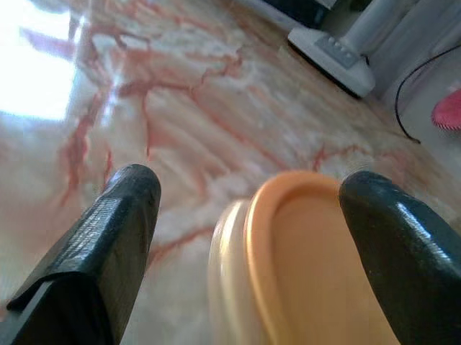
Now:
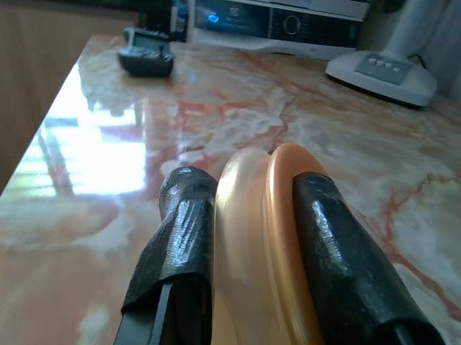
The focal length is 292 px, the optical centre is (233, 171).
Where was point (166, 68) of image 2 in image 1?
out of view
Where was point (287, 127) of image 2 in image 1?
[241, 61]
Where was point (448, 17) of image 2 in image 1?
[399, 30]
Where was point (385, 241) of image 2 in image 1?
hidden
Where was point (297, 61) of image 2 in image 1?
[263, 19]
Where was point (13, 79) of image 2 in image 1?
out of view
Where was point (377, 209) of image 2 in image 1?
[309, 153]
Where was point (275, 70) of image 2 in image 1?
[240, 15]
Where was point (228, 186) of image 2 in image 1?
moved
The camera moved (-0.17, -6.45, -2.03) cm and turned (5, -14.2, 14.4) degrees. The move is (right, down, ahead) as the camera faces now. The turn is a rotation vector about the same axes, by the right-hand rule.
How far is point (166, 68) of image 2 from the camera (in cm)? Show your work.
In image 1: out of view, so can't triangulate
Depth by eye ≈ 49.6 cm
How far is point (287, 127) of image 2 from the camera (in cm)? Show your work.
In image 1: (241, 61)
Lens distortion: small
Corrected for the turn = (241, 61) rotated by (-5, 14.2, -14.4) degrees = (288, 79)
Disparity in y = 79 - 127 = -48 px
Pixels from centre = 79 - 171 = -92 px
Depth = (focal length * move down - pixels from centre * move ahead) / disparity = (292 * (-6.45) - (-92) * (-2.03)) / (-48) = (-1883.4 - 186.76) / (-48) = -2070.16 / (-48) = 43.1 cm
